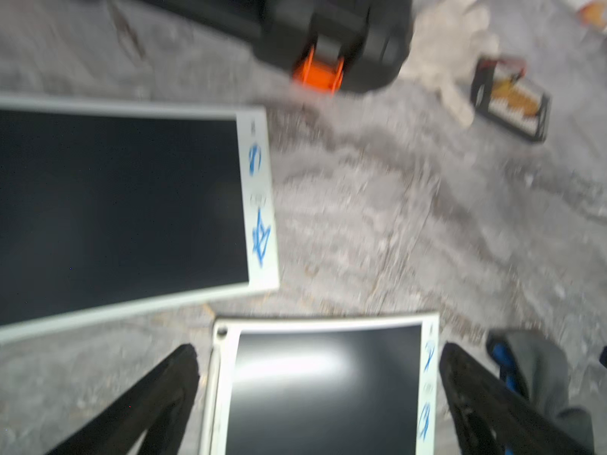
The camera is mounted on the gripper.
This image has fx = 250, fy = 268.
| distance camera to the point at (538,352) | 33.4 cm |
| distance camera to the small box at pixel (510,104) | 34.8 cm |
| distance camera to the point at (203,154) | 22.6 cm |
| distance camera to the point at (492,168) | 33.8 cm |
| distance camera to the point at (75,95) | 20.0 cm |
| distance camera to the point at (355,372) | 26.8 cm |
